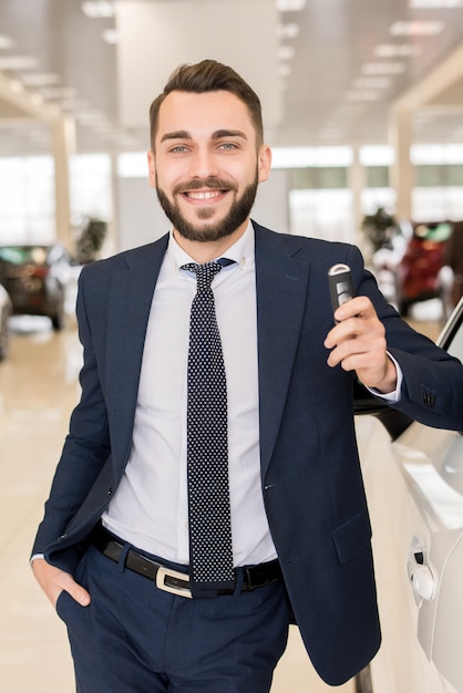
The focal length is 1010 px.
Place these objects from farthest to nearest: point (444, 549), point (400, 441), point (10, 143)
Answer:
point (10, 143) → point (400, 441) → point (444, 549)

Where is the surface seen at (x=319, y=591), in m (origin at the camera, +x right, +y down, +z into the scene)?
(0.14, 0.40, 1.65)

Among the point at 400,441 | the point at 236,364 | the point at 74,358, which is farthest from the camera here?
the point at 74,358

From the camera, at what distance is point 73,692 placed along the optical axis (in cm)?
335

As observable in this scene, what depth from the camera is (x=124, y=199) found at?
15727mm

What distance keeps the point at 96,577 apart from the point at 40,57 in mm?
17701

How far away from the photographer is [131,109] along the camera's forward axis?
38.5 feet

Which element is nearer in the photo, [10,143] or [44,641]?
[44,641]

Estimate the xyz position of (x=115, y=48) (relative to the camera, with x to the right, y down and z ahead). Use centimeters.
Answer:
(-200, -517, 1752)

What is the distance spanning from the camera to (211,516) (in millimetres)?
1658

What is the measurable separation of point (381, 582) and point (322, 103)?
24.8 meters

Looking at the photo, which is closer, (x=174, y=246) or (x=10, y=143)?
(x=174, y=246)

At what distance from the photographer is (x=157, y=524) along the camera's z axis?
1.73 meters

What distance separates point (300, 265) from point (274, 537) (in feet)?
1.53

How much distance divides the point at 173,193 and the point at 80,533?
62cm

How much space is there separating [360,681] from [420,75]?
67.2 ft

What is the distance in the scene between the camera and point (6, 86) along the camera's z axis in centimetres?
2086

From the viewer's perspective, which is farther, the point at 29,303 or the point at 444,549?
the point at 29,303

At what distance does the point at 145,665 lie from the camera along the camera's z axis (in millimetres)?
1717

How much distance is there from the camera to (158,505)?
1725 millimetres

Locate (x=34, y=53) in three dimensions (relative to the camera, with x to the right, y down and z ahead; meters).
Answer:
(-3.48, -5.18, 17.89)

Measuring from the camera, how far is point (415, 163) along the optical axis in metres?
40.1

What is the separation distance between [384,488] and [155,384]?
0.66 m
